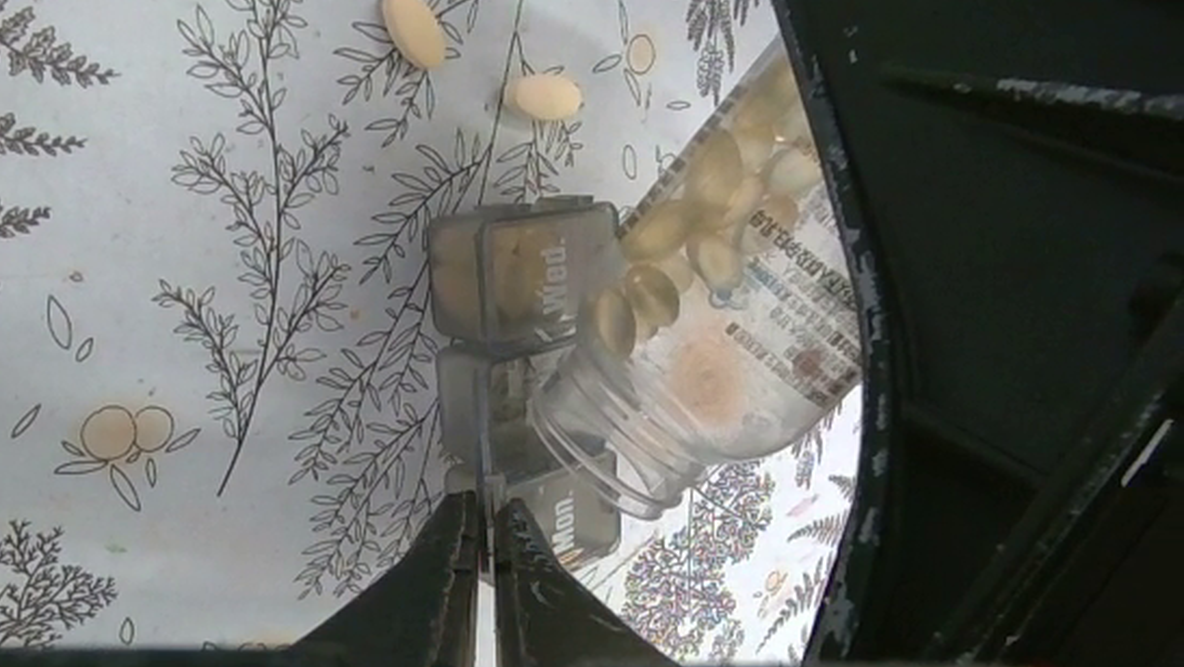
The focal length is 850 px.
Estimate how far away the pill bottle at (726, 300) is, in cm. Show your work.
Physical size ≈ 4.9 cm
Edge pixels: (627, 219), (841, 394)
Apparent size = √((841 − 627)² + (394 − 219)²) = 276 px
Depth = focal length × physical size ÷ apparent size = 850 × 4.9 ÷ 276 = 15.1 cm
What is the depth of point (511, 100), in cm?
18.8
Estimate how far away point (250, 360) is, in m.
0.167
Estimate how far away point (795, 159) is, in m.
0.133
